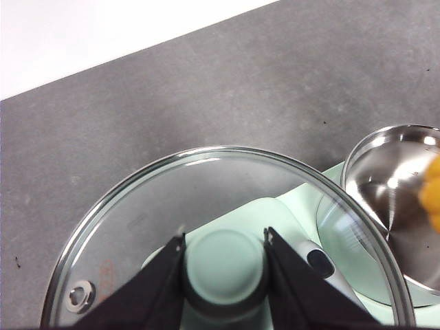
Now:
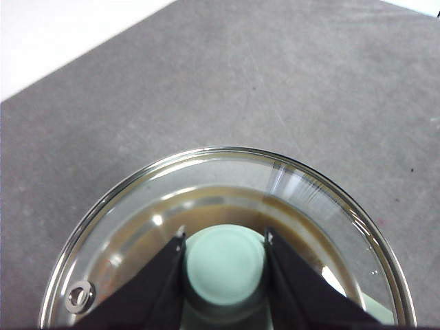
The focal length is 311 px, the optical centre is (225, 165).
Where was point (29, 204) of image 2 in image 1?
[236, 108]
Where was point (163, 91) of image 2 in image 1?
[347, 50]
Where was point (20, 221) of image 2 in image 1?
[230, 118]
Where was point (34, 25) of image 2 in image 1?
out of view
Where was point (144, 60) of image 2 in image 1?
[332, 19]
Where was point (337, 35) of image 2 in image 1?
out of view
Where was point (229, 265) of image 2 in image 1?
moved
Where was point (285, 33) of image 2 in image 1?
out of view
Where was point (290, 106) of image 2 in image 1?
out of view
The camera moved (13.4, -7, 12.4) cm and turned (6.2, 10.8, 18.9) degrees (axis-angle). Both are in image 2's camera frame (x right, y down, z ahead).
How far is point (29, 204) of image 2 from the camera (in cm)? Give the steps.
Same point in image 1: (236, 108)
Lens distortion: small
Without the rotation = (236, 108) rotated by (-6.2, -10.8, -18.9) degrees = (165, 150)
Disparity in x = 165 - 29 = 136 px
Pixels from centre = 165 - 225 = -60 px
Depth = (focal length * move right - pixels from centre * move ahead) / disparity = (311 * 13.4 - (-60) * 12.4) / 136 = (4167.4 - (-744)) / 136 = 4911.4 / 136 = 36.1 cm
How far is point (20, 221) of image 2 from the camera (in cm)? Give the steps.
Same point in image 1: (230, 118)
Lens distortion: small
Without the rotation = (230, 118) rotated by (-6.2, -10.8, -18.9) degrees = (162, 162)
Disparity in x = 162 - 20 = 142 px
Pixels from centre = 162 - 225 = -63 px
Depth = (focal length * move right - pixels from centre * move ahead) / disparity = (311 * 13.4 - (-63) * 12.4) / 142 = (4167.4 - (-781.2)) / 142 = 4948.6 / 142 = 34.8 cm
